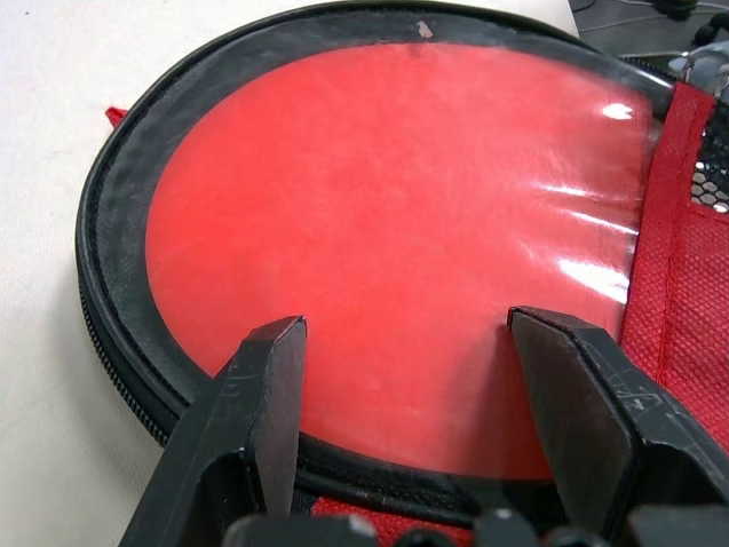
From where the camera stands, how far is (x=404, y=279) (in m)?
0.118

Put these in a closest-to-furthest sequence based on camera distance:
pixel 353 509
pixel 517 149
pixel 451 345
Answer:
pixel 353 509
pixel 451 345
pixel 517 149

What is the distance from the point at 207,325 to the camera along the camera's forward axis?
0.109 metres

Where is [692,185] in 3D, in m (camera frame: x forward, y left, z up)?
(0.130, -0.096, 0.026)

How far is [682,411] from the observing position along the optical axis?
0.206 feet

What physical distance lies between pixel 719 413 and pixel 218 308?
11.5cm

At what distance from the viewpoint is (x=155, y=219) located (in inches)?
5.03

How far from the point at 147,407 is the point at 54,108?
5.41 inches

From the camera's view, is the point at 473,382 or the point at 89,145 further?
the point at 89,145

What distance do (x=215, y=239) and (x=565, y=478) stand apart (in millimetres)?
100

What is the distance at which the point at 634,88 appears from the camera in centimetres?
15.7

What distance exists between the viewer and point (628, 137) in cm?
14.5

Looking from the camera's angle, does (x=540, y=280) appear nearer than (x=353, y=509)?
No

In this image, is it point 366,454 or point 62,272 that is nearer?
point 366,454

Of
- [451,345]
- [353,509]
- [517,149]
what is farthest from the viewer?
[517,149]

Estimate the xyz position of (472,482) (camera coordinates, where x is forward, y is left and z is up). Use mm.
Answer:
(89, -22, -42)

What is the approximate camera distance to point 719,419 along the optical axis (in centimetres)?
9.3

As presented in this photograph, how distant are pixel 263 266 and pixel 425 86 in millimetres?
93

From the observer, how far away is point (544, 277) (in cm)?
11.8

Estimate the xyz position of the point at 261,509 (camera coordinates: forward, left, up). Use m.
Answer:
(0.063, 0.015, -0.034)

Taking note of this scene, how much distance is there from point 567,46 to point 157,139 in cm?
15.3

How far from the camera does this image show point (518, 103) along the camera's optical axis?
157mm

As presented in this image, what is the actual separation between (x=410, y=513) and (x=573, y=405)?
0.118ft
